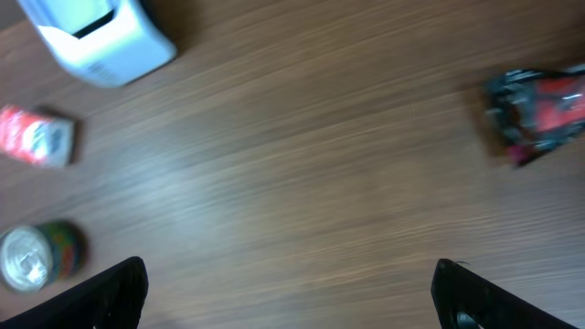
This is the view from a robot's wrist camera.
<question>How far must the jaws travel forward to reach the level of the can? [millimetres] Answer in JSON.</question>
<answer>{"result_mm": 172}</answer>
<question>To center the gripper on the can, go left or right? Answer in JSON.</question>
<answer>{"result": "left"}</answer>
